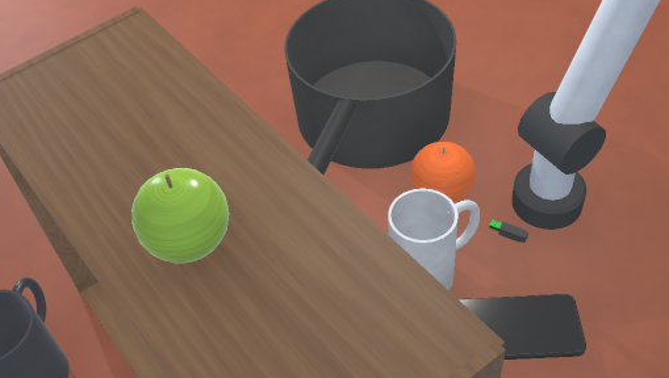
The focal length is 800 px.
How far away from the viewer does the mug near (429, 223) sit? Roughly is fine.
84 cm

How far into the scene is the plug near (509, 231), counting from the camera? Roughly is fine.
87 cm

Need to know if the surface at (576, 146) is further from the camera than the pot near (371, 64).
No

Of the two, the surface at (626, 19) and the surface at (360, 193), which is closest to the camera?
The surface at (626, 19)

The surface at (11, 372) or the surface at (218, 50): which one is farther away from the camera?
The surface at (218, 50)

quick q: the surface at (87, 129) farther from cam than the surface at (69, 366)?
No

